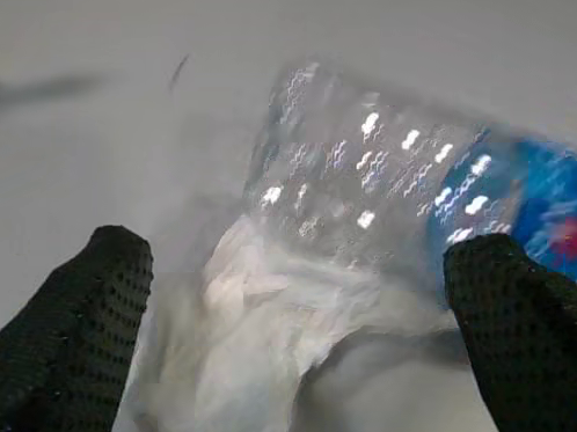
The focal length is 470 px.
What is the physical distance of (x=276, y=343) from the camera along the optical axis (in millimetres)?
113

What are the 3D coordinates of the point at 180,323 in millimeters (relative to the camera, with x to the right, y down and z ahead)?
(-27, 27, 117)

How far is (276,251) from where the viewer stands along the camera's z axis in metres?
0.13

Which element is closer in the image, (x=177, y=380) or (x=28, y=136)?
(x=177, y=380)

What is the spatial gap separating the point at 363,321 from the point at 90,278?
7.5cm

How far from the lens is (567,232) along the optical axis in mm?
111

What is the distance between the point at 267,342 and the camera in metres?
0.11

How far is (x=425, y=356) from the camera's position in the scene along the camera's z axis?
0.13 meters

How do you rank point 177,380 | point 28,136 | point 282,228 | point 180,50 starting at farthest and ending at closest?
point 180,50
point 28,136
point 282,228
point 177,380

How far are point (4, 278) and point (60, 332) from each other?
0.292 ft

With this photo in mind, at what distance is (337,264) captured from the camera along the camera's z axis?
0.425 ft

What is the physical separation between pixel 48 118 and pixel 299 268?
0.424ft

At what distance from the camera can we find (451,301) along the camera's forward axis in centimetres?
10.0

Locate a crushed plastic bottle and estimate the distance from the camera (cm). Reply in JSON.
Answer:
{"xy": [408, 195], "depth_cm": 12.7}

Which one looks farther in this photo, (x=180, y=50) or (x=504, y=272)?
(x=180, y=50)

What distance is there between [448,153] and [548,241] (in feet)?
0.11

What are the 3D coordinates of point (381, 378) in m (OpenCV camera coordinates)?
(0.025, 0.044, 0.127)

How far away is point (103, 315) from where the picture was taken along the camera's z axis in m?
0.07
